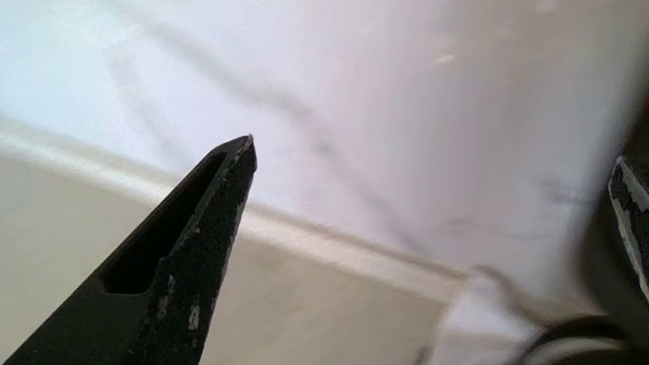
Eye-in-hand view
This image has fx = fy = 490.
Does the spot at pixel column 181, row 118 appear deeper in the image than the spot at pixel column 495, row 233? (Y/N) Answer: Y.
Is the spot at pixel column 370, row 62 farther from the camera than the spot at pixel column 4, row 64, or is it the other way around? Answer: Between the spot at pixel column 4, row 64 and the spot at pixel column 370, row 62, the one that lies farther from the camera is the spot at pixel column 4, row 64.
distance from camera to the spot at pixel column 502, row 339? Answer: Along the camera's viewing axis, the spot at pixel column 502, row 339 is 17.3 inches out.
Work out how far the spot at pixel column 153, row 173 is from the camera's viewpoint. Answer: The scene depth at the spot at pixel column 153, row 173 is 24.1 inches.
